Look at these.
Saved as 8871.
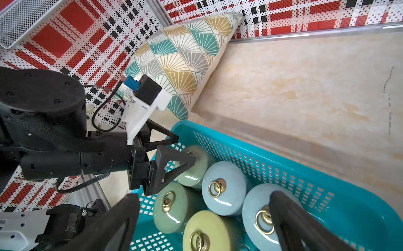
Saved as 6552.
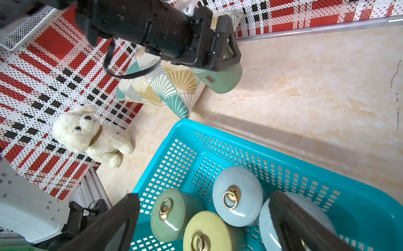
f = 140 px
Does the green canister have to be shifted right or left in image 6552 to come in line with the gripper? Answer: right
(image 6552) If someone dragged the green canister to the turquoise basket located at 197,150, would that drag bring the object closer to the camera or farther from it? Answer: farther
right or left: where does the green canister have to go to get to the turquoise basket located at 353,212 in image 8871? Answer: right
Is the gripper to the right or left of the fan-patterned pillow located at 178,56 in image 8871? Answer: right
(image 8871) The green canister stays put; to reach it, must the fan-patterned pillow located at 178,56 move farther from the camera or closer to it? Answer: closer
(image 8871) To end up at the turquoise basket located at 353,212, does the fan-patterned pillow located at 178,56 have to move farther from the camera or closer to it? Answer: closer
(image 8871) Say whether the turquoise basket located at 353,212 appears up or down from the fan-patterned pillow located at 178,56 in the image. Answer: down
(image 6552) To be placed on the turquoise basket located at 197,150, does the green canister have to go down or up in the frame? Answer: up
